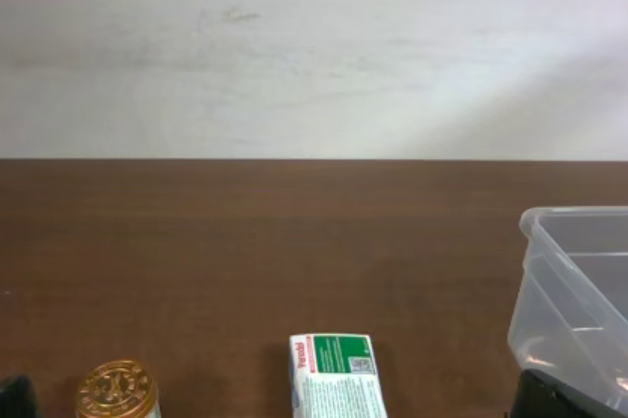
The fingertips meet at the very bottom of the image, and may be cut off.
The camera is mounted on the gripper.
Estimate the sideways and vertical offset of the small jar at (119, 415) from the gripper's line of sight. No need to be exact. left by 8 cm, down by 11 cm
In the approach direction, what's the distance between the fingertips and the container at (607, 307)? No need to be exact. 12 cm
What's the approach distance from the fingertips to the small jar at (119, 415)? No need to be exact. 10 cm
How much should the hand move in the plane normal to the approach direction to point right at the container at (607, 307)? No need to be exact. right by 15 cm, down by 6 cm
